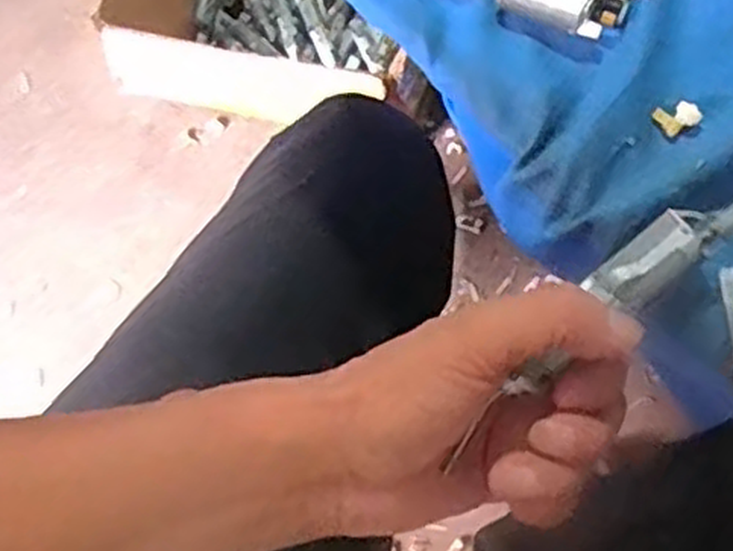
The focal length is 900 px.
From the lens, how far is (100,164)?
1082 millimetres

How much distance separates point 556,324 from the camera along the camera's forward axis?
28.2 centimetres

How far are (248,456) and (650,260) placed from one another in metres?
0.15

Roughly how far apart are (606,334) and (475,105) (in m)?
0.10

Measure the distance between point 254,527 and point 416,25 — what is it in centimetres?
19.1

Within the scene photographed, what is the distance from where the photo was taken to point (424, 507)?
0.33 metres

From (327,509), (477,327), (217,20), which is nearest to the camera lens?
(477,327)

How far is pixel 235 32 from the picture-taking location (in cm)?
101.6

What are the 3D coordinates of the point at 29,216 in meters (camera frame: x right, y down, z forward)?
(-0.374, -0.070, 1.084)

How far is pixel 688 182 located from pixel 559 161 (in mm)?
47

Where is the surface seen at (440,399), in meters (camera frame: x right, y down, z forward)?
(0.024, 0.039, 0.290)

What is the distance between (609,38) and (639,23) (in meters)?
0.01

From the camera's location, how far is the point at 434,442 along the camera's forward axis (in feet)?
0.98

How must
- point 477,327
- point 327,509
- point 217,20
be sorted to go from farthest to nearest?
1. point 217,20
2. point 327,509
3. point 477,327

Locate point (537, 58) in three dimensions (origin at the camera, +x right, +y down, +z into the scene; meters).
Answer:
(0.065, -0.083, 0.332)

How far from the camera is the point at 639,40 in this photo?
12.63 inches

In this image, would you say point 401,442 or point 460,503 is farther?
point 460,503

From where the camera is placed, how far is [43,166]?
108.7 cm

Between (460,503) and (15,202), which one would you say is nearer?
(460,503)

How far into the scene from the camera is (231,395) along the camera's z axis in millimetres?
311

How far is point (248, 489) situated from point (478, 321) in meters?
0.09

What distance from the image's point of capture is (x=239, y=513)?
12.32 inches

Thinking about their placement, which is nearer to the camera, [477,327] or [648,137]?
[477,327]
